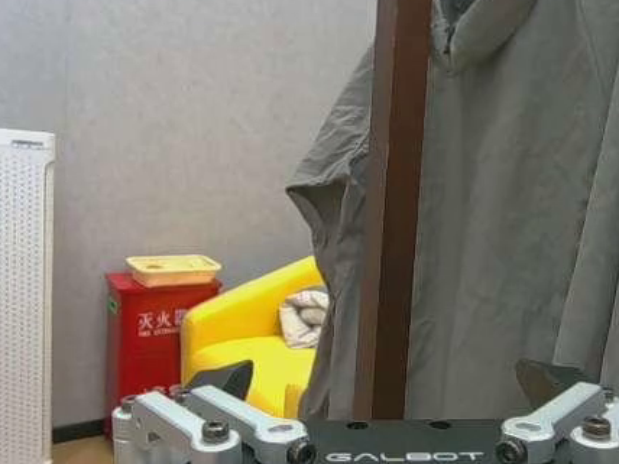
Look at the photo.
Find which of the spot at pixel <330, 67> and the spot at pixel <499, 242> lies farther from the camera.
the spot at pixel <330, 67>
Find which of the spot at pixel <606, 242> and the spot at pixel <42, 205> lies farther from the camera.
the spot at pixel <42, 205>
How far does the spot at pixel <159, 304> lie from the point of view of this shot? Spell it out.
one hundred sixty-three centimetres
